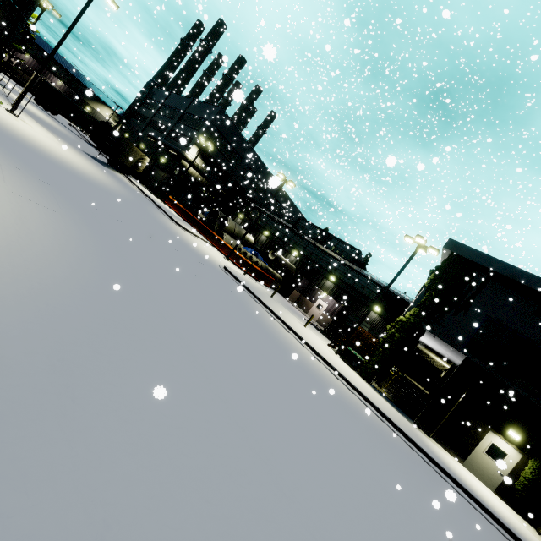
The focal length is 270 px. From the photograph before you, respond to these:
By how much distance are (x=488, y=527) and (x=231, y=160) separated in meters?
43.9

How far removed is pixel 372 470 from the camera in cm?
709

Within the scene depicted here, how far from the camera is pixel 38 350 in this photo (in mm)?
3498

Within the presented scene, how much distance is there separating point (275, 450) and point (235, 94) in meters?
5.54

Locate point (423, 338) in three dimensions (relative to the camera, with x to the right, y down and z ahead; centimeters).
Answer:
(1228, 548, 2177)

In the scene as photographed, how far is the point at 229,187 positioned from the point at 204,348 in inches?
1600

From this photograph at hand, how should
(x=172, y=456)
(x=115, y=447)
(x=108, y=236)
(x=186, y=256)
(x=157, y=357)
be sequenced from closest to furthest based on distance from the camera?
(x=115, y=447) < (x=172, y=456) < (x=157, y=357) < (x=108, y=236) < (x=186, y=256)

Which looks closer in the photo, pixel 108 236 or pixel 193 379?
pixel 193 379

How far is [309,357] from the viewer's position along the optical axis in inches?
547

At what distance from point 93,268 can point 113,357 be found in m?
3.21

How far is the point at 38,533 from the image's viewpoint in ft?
6.79

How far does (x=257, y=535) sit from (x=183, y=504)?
106 centimetres

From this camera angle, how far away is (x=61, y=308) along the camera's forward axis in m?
4.51

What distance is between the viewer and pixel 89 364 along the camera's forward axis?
12.6ft

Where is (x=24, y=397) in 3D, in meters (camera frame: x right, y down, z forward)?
(-2.61, 1.35, 2.87)

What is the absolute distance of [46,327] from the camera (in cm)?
393

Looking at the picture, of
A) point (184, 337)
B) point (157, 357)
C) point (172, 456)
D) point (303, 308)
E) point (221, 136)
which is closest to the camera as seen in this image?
point (172, 456)

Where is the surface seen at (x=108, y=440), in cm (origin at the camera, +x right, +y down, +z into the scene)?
(-184, 194, 308)

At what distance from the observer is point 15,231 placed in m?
5.68

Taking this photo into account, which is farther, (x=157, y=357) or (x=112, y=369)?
(x=157, y=357)

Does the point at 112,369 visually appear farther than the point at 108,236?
No

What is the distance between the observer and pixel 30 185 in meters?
8.70

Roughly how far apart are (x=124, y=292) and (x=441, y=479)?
44.1 ft
